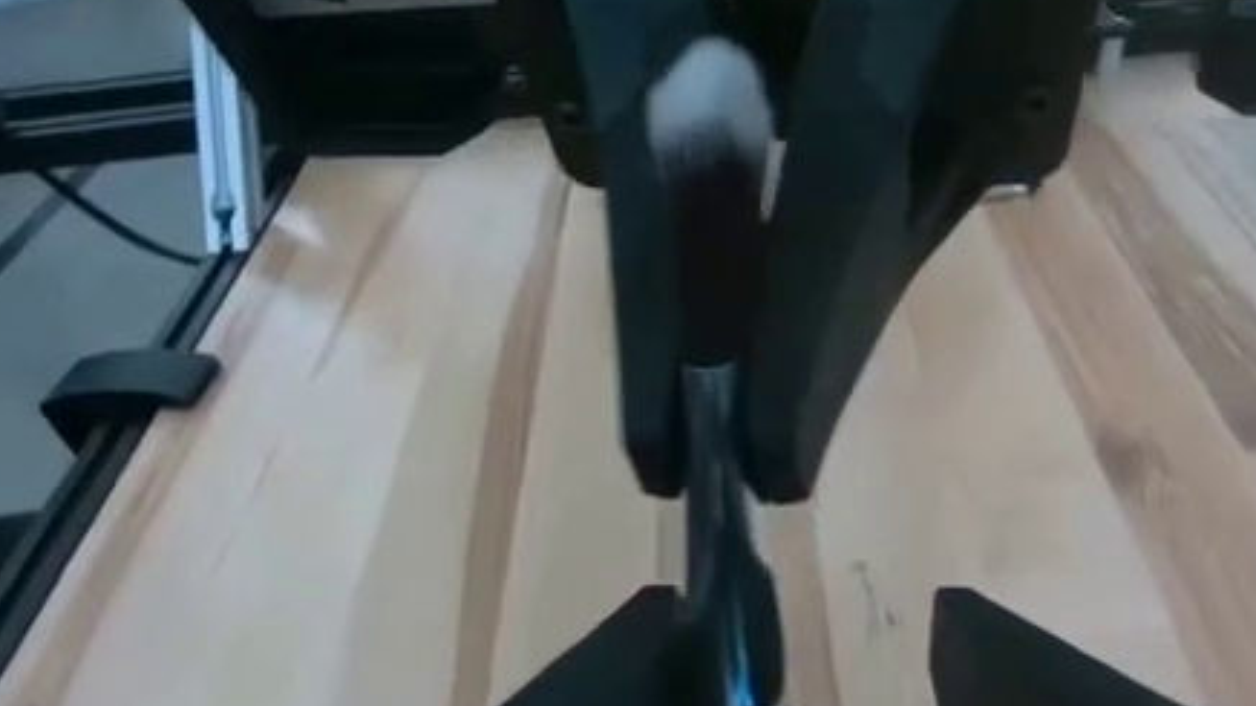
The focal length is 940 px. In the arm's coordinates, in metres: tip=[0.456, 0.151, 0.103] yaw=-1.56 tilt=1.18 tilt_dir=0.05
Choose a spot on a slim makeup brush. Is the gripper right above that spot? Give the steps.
Slim makeup brush: at (704, 108)
Spot straight below the gripper: (809, 619)
Offset right in the picture ≈ -0.008 m
Offset up in the picture ≈ 0.014 m
Picture right, in the arm's axes = (cos(yaw), sin(yaw)) = (cos(-1.56), sin(-1.56)) = (0.011, -1.000)
Picture up, in the arm's axes = (-sin(yaw), cos(yaw)) = (1.000, 0.011)
Move = offset right × picture right + offset up × picture up = -0.008 × (0.011, -1.000) + 0.014 × (1.000, 0.011) = (0.014, 0.008) m
Goal = tip + move = (0.456, 0.151) + (0.014, 0.008) = (0.470, 0.159) m
Distance to move = √(0.014² + 0.008²) = 0.016 m
Lined up (within 0.02 m)? 0.016 < 0.02, so yes
